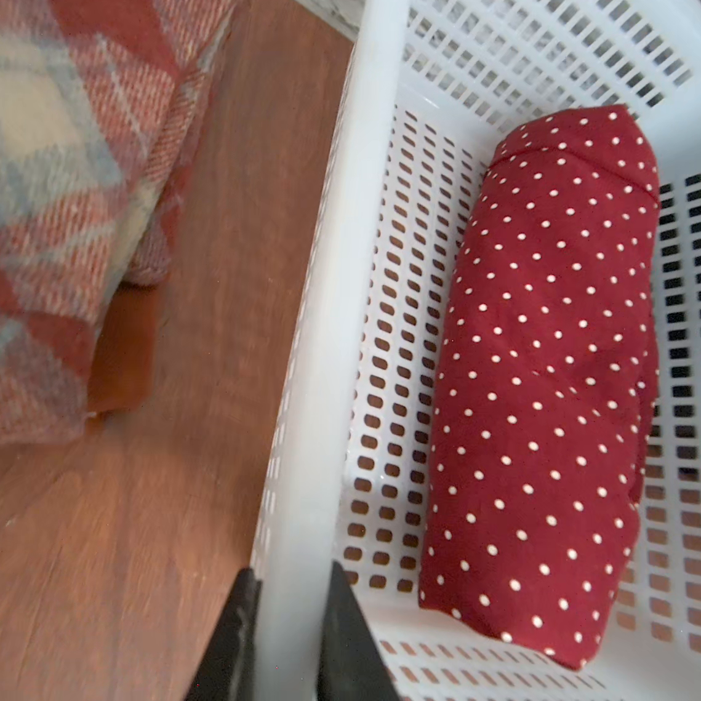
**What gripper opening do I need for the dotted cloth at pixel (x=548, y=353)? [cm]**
The estimated width of the dotted cloth at pixel (x=548, y=353) is 11.2 cm.

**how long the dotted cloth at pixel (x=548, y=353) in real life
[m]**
In real life, the dotted cloth at pixel (x=548, y=353) is about 0.261 m long.

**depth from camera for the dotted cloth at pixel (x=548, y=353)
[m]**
The z-distance from the camera to the dotted cloth at pixel (x=548, y=353) is 0.194 m.

